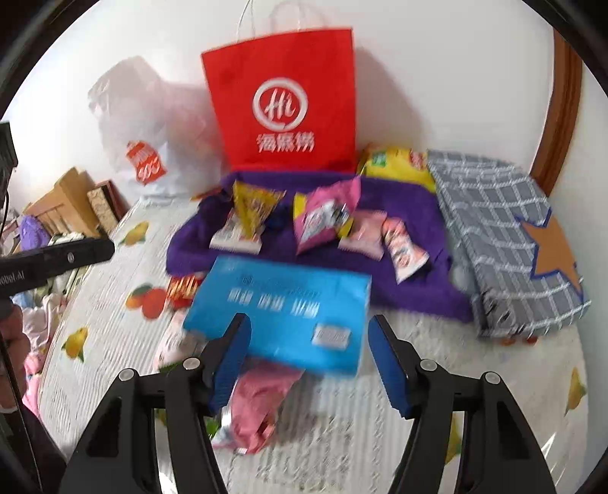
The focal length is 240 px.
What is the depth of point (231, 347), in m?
0.09
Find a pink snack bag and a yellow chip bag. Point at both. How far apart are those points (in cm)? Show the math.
Pink snack bag: at (319, 217), depth ~ 26.9 cm
Yellow chip bag: at (254, 203), depth ~ 28.1 cm
Offset in the image plane ~ 8.3 cm
Depth offset = 28.1 - 26.9 = 1.2 cm
Distance = sqrt(offset in the image plane**2 + depth offset**2) = sqrt(8.3**2 + 1.2**2) = 8.4 cm
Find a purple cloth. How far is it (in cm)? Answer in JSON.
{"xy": [429, 292], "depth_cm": 20.7}
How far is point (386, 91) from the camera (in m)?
0.33
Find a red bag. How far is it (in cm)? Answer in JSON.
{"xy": [281, 91], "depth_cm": 27.3}
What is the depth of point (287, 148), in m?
0.35
